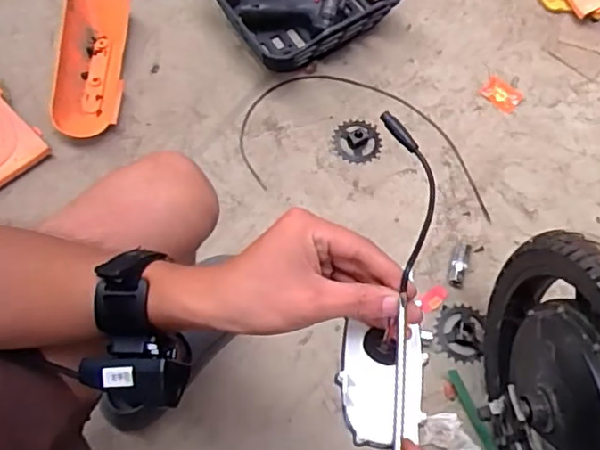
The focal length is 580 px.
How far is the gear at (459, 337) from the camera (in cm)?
88.4
